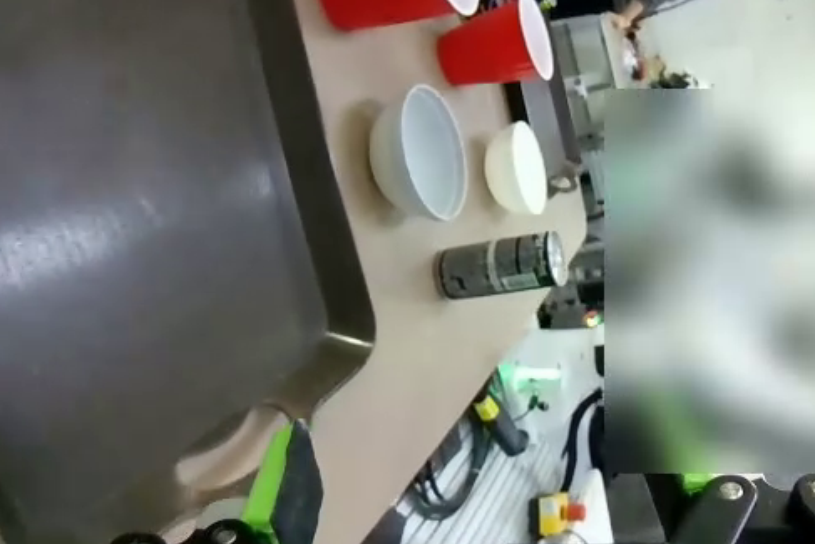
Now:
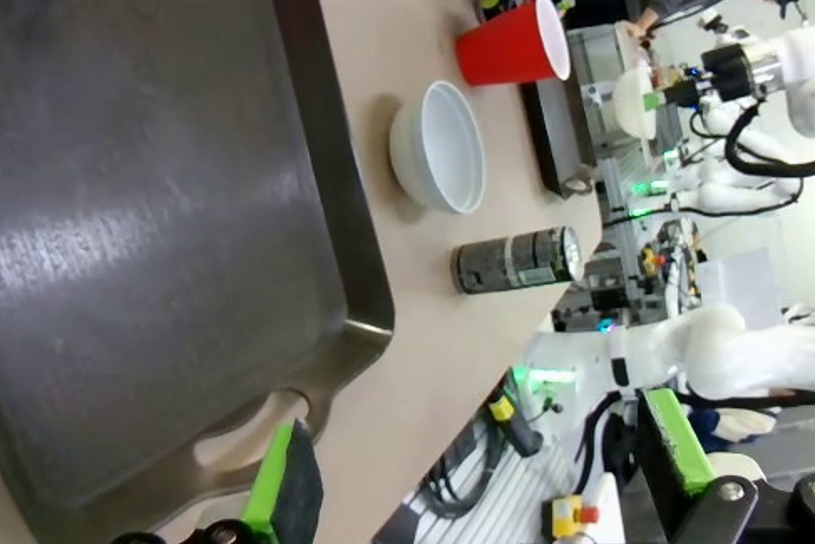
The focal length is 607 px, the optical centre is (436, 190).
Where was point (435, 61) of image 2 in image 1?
[416, 62]
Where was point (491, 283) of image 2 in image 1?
[474, 288]
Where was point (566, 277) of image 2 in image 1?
[549, 281]
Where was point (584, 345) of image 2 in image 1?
[569, 342]
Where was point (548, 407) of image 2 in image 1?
[533, 405]
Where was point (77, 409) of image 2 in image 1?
[56, 435]
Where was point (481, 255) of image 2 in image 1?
[463, 260]
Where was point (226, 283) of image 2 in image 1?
[203, 301]
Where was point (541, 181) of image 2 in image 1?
hidden
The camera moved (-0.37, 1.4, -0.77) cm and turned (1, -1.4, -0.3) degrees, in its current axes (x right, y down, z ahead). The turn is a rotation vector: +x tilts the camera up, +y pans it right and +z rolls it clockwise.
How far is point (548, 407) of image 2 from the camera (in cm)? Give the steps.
Same point in image 1: (533, 405)
Lens distortion: too large to triangulate
Depth by eye ~ 102.0 cm
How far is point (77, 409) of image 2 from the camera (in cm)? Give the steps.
Same point in image 1: (56, 435)
Lens distortion: too large to triangulate
Depth by eye ~ 23.2 cm
